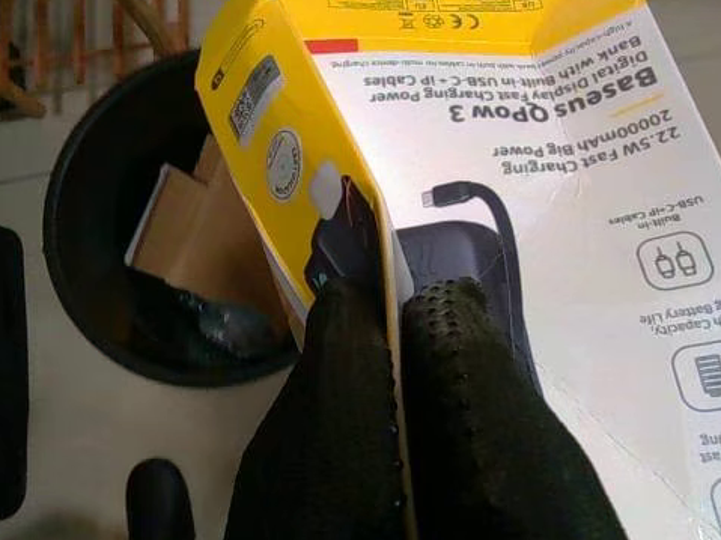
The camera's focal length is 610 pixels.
What is the distance between the camera and the point at <587, 378>? approximately 11.8 cm
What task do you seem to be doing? I seem to be handling packaging with my gripper, perhaps to throw it into the black bin.
I need to know which is nearer the camera, the point at <110, 453> or the point at <307, 182>. the point at <307, 182>
If I'm looking through this camera, how far away is the yellow box at pixel <532, 178>? approximately 13.4 cm
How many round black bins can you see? I can see one round black bin.
The point at <217, 54> is how far from the camera? approximately 12.9 cm
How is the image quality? Slightly soft and grainy, but readable
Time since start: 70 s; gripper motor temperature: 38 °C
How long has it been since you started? It has been 70 seconds since I started.
